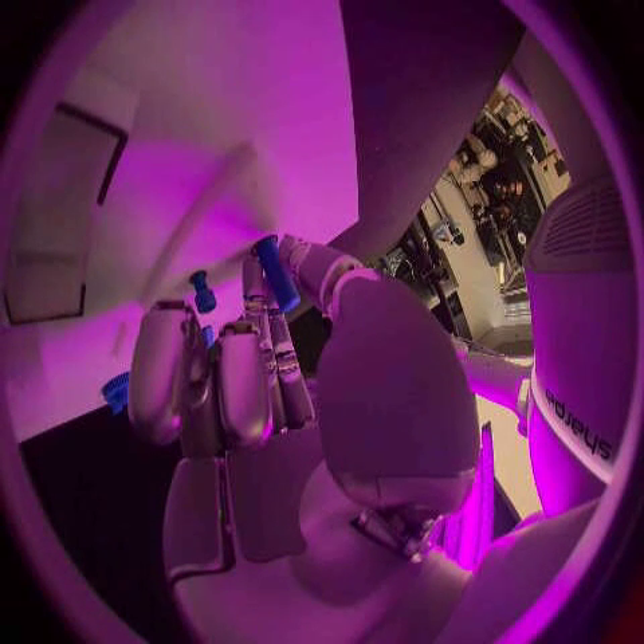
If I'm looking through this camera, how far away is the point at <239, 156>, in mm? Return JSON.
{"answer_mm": 60}
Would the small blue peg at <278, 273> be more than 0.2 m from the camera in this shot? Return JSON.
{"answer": false}
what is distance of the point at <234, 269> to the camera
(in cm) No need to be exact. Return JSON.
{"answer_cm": 13}
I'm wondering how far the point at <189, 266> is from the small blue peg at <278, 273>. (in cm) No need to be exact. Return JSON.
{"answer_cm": 6}
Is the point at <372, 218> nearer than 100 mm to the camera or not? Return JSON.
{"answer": false}
